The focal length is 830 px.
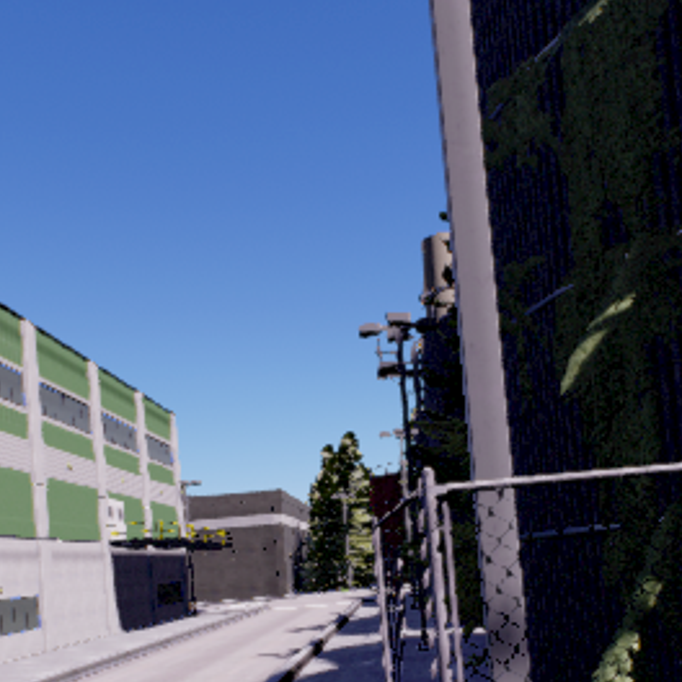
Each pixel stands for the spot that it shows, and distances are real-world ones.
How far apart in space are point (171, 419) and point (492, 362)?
60.1 metres

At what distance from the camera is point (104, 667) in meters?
26.7

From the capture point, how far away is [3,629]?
1279 inches

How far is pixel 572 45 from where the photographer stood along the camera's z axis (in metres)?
11.1

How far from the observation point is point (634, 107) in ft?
33.1

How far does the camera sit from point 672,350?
925cm

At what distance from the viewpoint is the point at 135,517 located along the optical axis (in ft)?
167

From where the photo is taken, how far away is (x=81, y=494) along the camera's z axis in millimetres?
42795

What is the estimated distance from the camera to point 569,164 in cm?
1102

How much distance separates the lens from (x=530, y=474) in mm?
11605

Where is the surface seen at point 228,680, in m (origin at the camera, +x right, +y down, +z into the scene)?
(-3.08, 9.28, 21.15)

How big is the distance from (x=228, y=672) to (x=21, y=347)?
70.6ft

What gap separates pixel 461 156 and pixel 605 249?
21.5 feet

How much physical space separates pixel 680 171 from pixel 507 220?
3359mm

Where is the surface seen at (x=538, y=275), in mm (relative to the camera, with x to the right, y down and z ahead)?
(2703, -764, 11638)

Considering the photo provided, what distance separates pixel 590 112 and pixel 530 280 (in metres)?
2.21

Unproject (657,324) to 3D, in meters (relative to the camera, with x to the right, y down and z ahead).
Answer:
(3.53, -0.10, 9.35)
